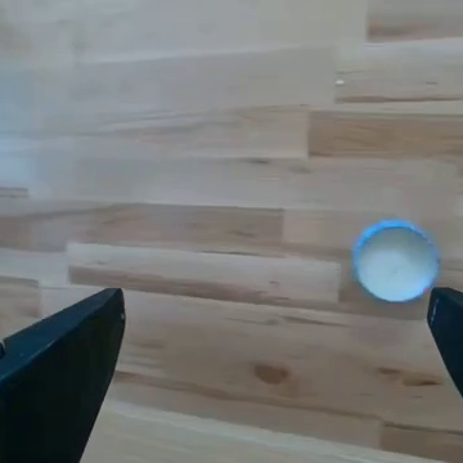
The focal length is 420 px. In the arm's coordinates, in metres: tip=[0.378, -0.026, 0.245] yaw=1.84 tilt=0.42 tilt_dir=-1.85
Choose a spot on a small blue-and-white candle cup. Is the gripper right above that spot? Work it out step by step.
Small blue-and-white candle cup: pixel (396, 263)
Going straight down, the gripper lands at: (368, 211)
Gap right in the image ≈ 0.024 m
Gap up in the image ≈ -0.036 m
Image right, in the arm's axes = (cos(yaw), sin(yaw)) = (cos(1.84), sin(1.84)) = (-0.266, 0.964)
Image up, in the arm's axes = (-sin(yaw), cos(yaw)) = (-0.964, -0.266)
Move = gap right × image right + gap up × image up = 0.024 × (-0.266, 0.964) + (-0.036) × (-0.964, -0.266) = (0.028, 0.033) m
Goal = tip + move = (0.378, -0.026) + (0.028, 0.033) = (0.406, 0.007) m
Length of the move = √(0.028² + 0.033²) = 0.043 m
Lined up (within 0.02 m)? 0.043 ≥ 0.02, so no
